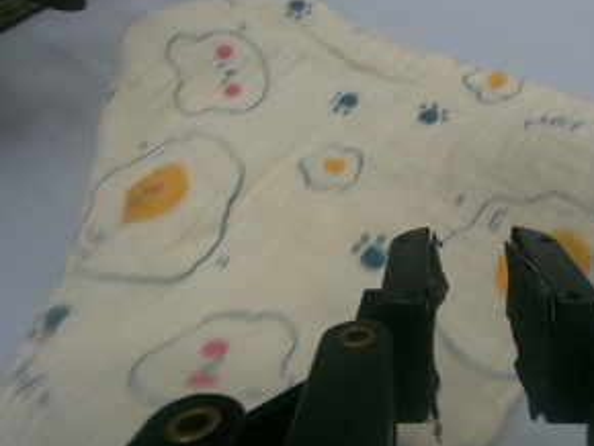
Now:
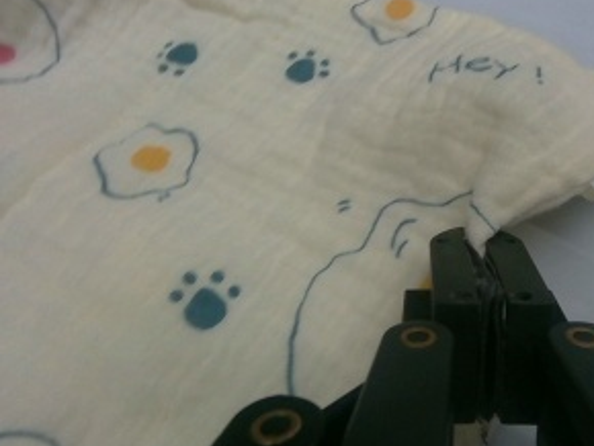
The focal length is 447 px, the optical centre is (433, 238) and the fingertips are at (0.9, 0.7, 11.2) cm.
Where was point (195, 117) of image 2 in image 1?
[359, 142]
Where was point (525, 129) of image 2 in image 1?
[591, 158]
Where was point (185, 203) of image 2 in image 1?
[357, 194]
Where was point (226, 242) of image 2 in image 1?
[384, 219]
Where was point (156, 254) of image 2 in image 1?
[343, 224]
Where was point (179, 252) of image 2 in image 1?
[356, 223]
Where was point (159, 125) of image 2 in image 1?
[337, 145]
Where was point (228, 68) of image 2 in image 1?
[379, 112]
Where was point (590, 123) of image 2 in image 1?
out of view
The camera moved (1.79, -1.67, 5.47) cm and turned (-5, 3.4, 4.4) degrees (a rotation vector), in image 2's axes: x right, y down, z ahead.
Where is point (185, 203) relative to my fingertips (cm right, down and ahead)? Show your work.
In image 1: (357, 194)
Lens distortion: small
Corrected for the turn = (357, 194) rotated by (5, -3.4, -4.4) degrees = (324, 161)
Parallax in x = 324 - 185 = 139 px
Pixels from centre = 324 - 433 = -109 px
Depth = (focal length * move right - pixels from centre * move ahead) / parallax = (447 * 1.79 - (-109) * 5.47) / 139 = (800.13 - (-596.23)) / 139 = 1396.36 / 139 = 10.0 cm
Right of the camera = (x - centre x) * depth / focal length = (185 - 433) * 10.0 / 447 = -5.5 cm
Down from the camera = (y - centre y) * depth / focal length = (203 - 238) * 10.0 / 447 = -0.8 cm
Offset = (right, down, depth) - fingertips = (-5.5, -0.8, 10.0) - (0.9, 0.7, 11.2) = (-6.4, -1.5, -1.2) cm
Between the fingers? no
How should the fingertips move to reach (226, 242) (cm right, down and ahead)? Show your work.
In image 1: (384, 219)
Lens distortion: small
Corrected for the turn = (384, 219) rotated by (5, -3.4, -4.4) degrees = (354, 184)
Parallax in x = 354 - 226 = 128 px
Pixels from centre = 354 - 433 = -79 px
Depth = (focal length * move right - pixels from centre * move ahead) / parallax = (447 * 1.79 - (-79) * 5.47) / 128 = (800.13 - (-432.13)) / 128 = 1232.26 / 128 = 9.6 cm
Right of the camera = (x - centre x) * depth / focal length = (226 - 433) * 9.6 / 447 = -4.4 cm
Down from the camera = (y - centre y) * depth / focal length = (242 - 238) * 9.6 / 447 = 0.1 cm
Offset = (right, down, depth) - fingertips = (-4.4, 0.1, 9.6) - (0.9, 0.7, 11.2) = (-5.3, -0.6, -1.6) cm
Between the fingers? no
